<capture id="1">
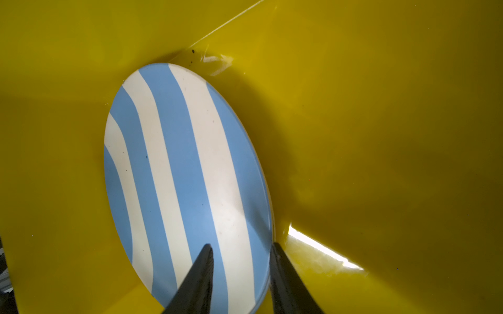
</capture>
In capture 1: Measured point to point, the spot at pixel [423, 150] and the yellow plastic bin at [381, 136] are 1.5 centimetres apart.
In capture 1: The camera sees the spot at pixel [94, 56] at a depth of 11.9 centimetres.
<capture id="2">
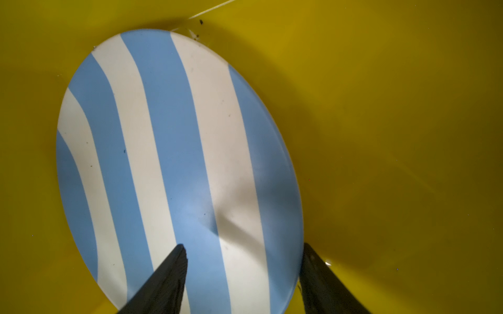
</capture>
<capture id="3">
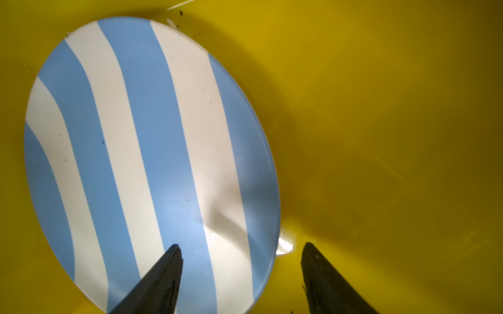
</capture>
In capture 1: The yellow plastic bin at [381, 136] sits 8.0 centimetres from the camera.
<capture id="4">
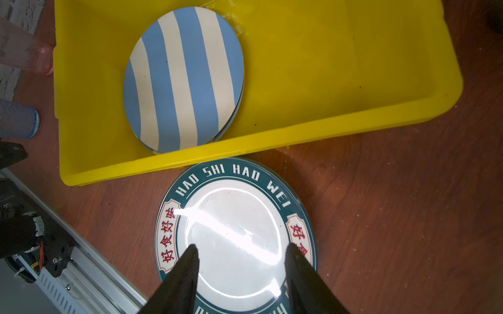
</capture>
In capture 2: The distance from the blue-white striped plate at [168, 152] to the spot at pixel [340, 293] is 10.4 centimetres.
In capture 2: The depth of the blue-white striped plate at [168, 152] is 10.9 centimetres.
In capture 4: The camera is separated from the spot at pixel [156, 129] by 26.7 centimetres.
